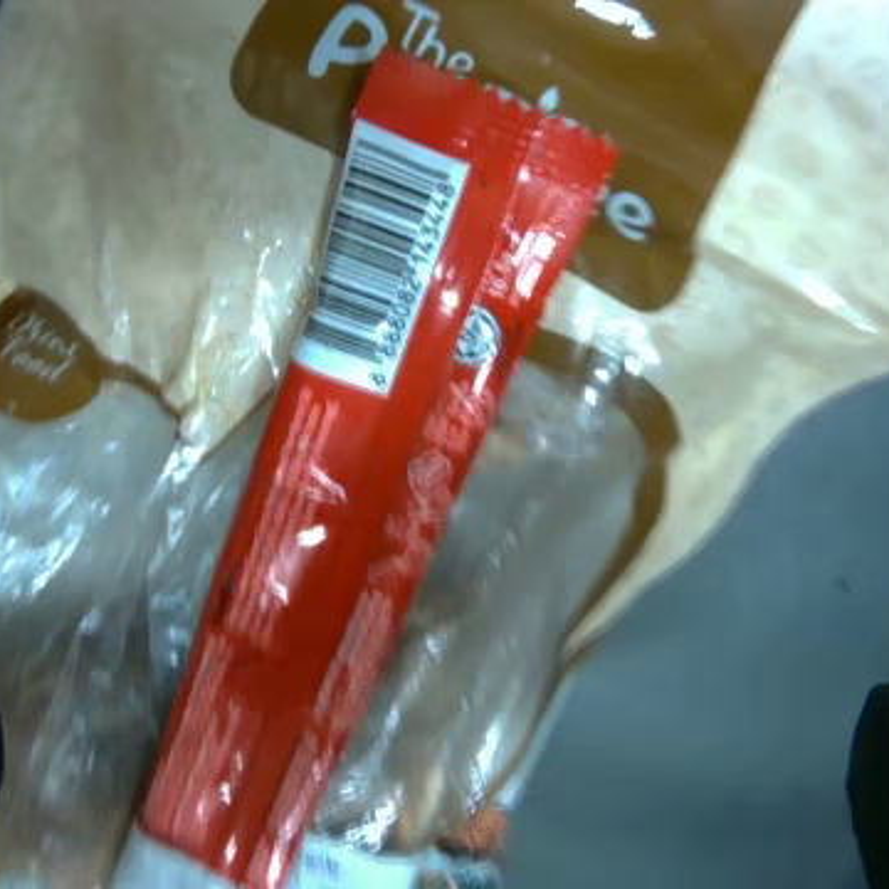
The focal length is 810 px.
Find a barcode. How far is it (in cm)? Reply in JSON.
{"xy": [403, 181], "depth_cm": 11.5}
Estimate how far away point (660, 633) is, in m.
0.155
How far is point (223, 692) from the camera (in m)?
0.131
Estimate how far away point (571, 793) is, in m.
0.165
